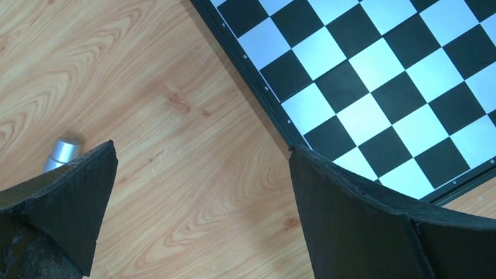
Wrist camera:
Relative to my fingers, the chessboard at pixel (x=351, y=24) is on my right.
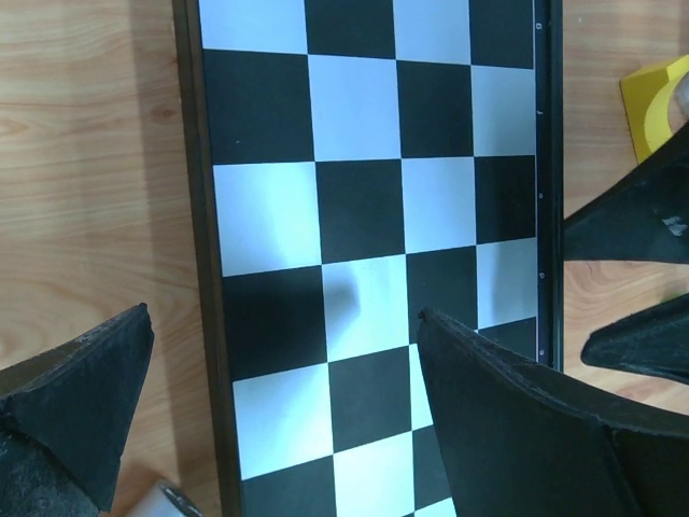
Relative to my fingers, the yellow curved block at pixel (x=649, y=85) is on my right.
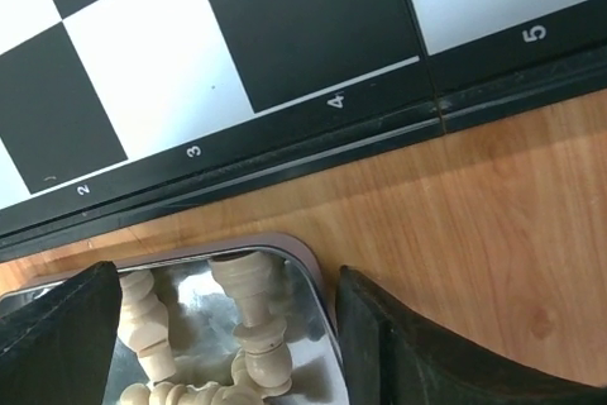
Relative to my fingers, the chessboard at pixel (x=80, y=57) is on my left.
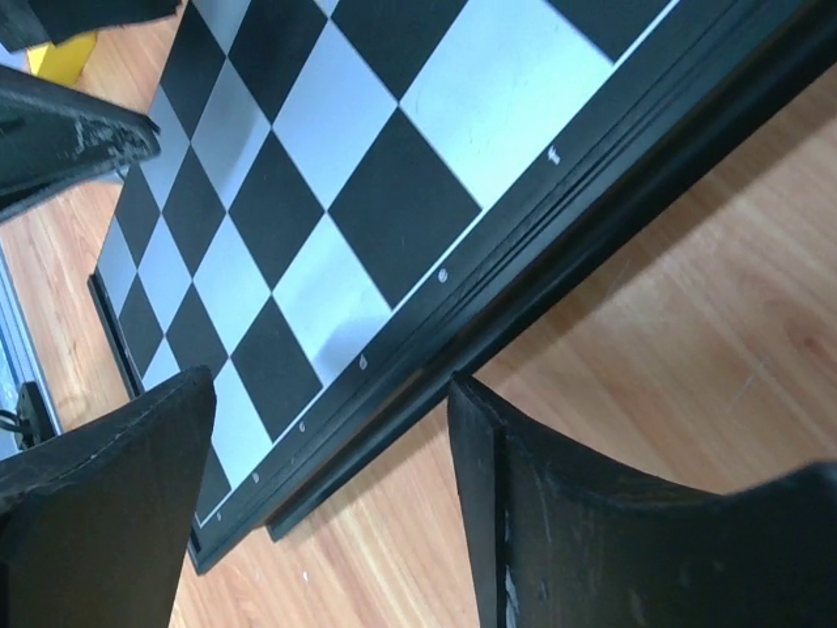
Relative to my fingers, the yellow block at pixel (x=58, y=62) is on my left.
